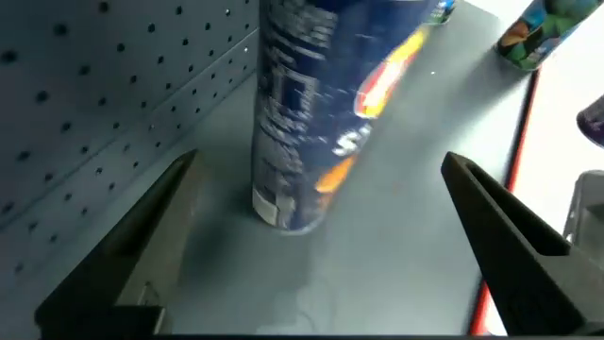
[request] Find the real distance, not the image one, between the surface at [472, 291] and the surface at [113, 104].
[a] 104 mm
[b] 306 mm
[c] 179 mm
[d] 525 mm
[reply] [b]
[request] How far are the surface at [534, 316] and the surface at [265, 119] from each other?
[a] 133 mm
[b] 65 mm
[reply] [a]
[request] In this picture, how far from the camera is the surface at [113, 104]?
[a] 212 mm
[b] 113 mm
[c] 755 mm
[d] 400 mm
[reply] [a]
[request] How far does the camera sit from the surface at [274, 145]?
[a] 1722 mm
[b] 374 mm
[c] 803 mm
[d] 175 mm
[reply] [d]
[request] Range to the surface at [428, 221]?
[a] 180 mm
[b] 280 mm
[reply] [b]
